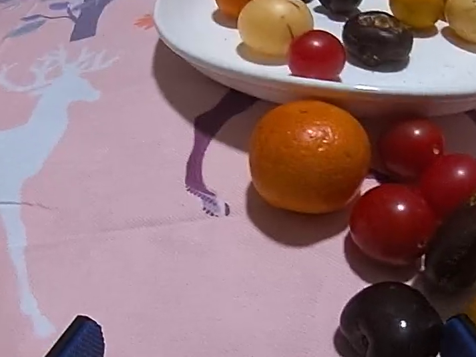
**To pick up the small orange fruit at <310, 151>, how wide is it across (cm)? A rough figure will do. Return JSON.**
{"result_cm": 4}

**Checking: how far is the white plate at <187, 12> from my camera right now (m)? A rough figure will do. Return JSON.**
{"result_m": 0.25}

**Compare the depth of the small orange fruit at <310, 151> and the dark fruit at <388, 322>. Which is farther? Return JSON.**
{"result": "small orange fruit"}

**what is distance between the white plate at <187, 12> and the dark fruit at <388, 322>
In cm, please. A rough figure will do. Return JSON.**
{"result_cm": 24}

